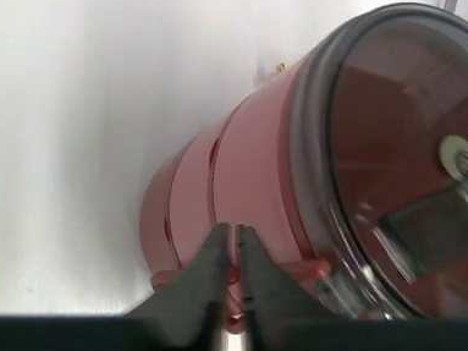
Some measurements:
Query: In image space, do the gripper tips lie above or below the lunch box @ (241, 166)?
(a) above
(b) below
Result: b
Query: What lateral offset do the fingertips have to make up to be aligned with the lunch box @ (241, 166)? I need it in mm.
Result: Right: 1 mm
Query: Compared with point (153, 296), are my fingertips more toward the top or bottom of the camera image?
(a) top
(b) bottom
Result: a
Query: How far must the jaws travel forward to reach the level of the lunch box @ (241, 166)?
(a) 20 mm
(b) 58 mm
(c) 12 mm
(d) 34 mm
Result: b
